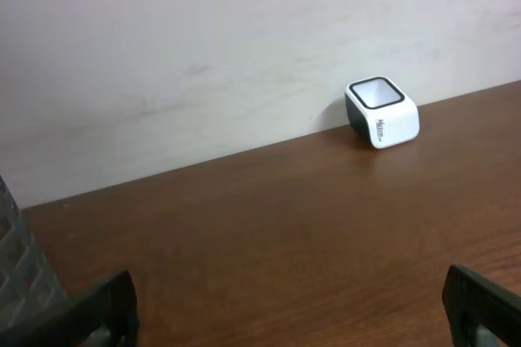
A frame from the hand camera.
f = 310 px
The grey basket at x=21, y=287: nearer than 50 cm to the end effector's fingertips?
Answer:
yes
